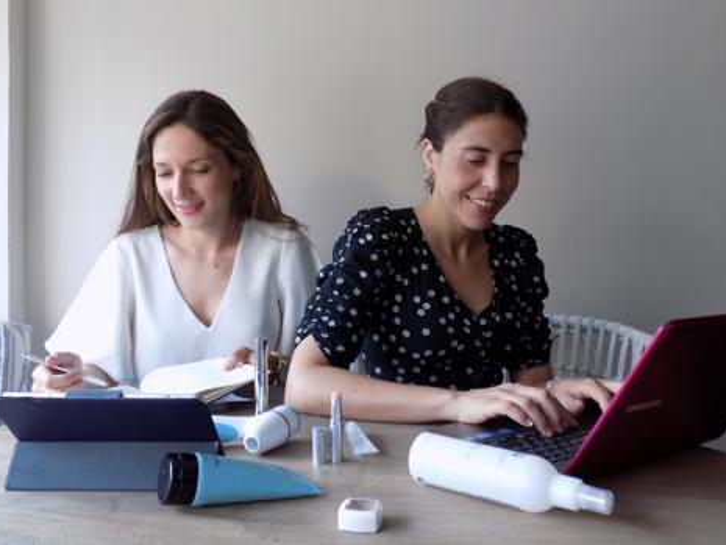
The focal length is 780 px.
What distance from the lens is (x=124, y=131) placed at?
5.92 ft

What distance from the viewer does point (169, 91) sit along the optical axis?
1.80 meters

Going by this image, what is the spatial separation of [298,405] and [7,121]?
1.06m

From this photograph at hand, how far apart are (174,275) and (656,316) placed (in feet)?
3.77

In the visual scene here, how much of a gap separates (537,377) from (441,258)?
0.92ft

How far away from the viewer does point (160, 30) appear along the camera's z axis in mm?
1789

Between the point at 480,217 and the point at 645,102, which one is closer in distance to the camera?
the point at 480,217

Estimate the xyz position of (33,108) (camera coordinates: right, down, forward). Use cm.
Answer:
(-76, -38, 180)

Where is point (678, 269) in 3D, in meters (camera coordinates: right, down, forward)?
(0.76, -0.01, 1.88)

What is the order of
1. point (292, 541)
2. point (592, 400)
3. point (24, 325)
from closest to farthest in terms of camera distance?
point (292, 541) → point (592, 400) → point (24, 325)

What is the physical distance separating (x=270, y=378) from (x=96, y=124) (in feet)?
2.90

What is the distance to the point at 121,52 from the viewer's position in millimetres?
1791

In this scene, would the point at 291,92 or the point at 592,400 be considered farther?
the point at 291,92

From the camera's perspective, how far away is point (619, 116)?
1.83 metres

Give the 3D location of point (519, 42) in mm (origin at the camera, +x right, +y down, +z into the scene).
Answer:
(361, -531, 1805)

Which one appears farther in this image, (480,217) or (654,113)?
(654,113)

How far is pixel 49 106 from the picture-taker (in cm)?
180

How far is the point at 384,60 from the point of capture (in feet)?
5.91

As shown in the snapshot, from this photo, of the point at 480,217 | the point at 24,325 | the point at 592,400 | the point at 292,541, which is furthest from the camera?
the point at 24,325

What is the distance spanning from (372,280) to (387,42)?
2.41ft

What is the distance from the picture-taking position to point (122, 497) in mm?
768

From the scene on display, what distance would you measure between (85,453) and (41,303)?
115 cm

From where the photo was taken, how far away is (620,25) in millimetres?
1806
